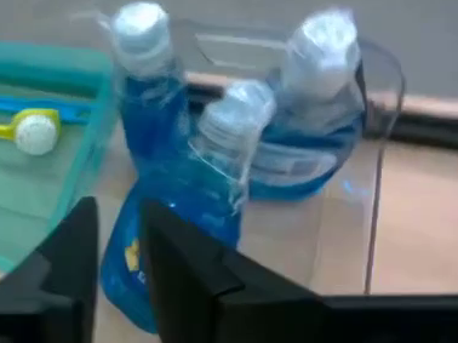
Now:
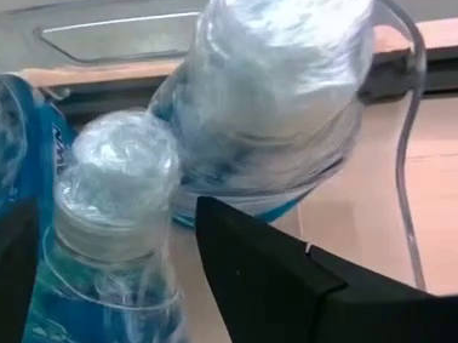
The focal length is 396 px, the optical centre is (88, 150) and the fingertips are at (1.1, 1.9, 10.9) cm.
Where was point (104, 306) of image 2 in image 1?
[213, 168]
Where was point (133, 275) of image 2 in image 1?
[231, 159]
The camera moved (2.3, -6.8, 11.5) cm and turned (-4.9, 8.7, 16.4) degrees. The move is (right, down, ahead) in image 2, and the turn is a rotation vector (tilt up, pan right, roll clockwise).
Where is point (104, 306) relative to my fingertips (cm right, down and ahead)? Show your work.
Same point in image 1: (213, 168)
Lens distortion: small
With the camera's turn undone = (213, 168) rotated by (4.9, -8.7, -16.4) degrees = (146, 108)
Parallax in y = 108 − 306 = -198 px
Pixels from centre = 108 − 150 = -42 px
Depth = (focal length × move down − pixels from centre × move ahead) ÷ parallax = (396 × (-6.8) − (-42) × 11.5) ÷ (-198) = (-2692.8 − (-483)) ÷ (-198) = -2209.8 ÷ (-198) = 11.2 cm
Right of the camera = (x − centre x) × depth ÷ focal length = (104 − 88) × 11.2 ÷ 396 = 0.5 cm
Down from the camera = (y − centre y) × depth ÷ focal length = (306 − 150) × 11.2 ÷ 396 = 4.4 cm
Offset = (right, down, depth) − fingertips = (0.5, 4.4, 11.2) − (1.1, 1.9, 10.9) = (-0.6, 2.5, 0.3) cm
Between the fingers? no
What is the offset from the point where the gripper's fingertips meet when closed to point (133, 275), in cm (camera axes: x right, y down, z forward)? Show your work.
Same point in image 1: (231, 159)
Lens distortion: small
With the camera's turn undone = (231, 159) rotated by (4.9, -8.7, -16.4) degrees = (160, 95)
Parallax in y = 95 − 275 = -180 px
Pixels from centre = 95 − 150 = -55 px
Depth = (focal length × move down − pixels from centre × move ahead) ÷ parallax = (396 × (-6.8) − (-55) × 11.5) ÷ (-180) = (-2692.8 − (-632.5)) ÷ (-180) = -2060.3 ÷ (-180) = 11.4 cm
Right of the camera = (x − centre x) × depth ÷ focal length = (133 − 88) × 11.4 ÷ 396 = 1.3 cm
Down from the camera = (y − centre y) × depth ÷ focal length = (275 − 150) × 11.4 ÷ 396 = 3.6 cm
Offset = (right, down, depth) − fingertips = (1.3, 3.6, 11.4) − (1.1, 1.9, 10.9) = (0.2, 1.7, 0.5) cm
Between the fingers? no
